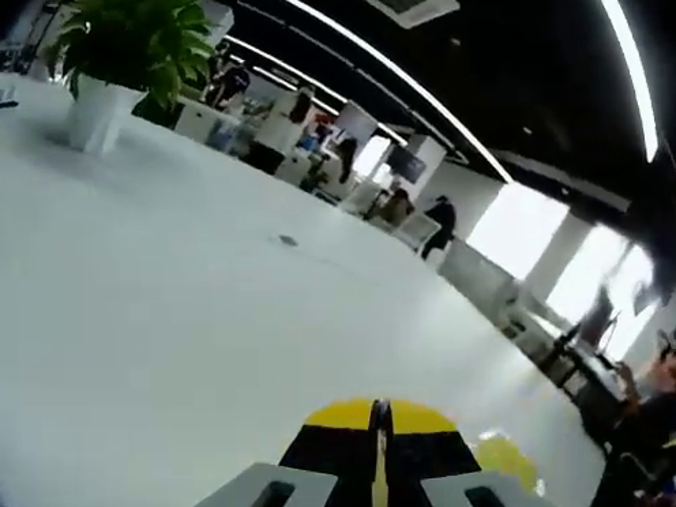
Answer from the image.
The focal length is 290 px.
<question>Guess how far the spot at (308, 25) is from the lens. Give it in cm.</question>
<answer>Approximately 364.5 cm.</answer>
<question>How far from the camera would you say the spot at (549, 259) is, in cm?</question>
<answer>Approximately 394.6 cm.</answer>
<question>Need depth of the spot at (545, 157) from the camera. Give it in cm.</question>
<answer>Approximately 330.6 cm.</answer>
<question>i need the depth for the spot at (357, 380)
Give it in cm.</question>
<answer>Approximately 26.9 cm.</answer>
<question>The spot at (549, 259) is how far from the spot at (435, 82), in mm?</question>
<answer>Approximately 3460 mm.</answer>
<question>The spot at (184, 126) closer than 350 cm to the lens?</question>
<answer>Yes.</answer>
